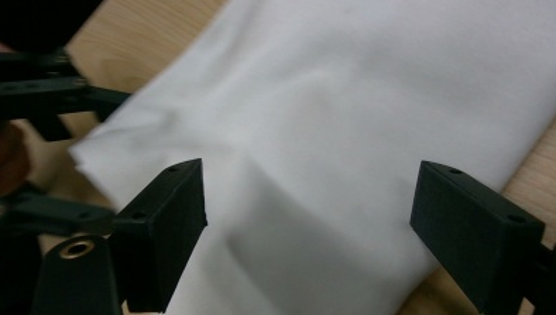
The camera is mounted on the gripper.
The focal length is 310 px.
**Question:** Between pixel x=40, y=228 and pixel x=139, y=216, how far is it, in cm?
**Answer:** 10.4cm

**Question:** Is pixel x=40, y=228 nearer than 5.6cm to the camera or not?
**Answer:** no

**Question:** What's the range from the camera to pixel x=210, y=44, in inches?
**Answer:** 7.2in

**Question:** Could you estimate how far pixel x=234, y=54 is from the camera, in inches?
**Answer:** 6.8in

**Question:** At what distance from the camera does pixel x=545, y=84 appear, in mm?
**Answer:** 107mm

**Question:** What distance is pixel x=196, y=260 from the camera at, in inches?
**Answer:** 4.7in

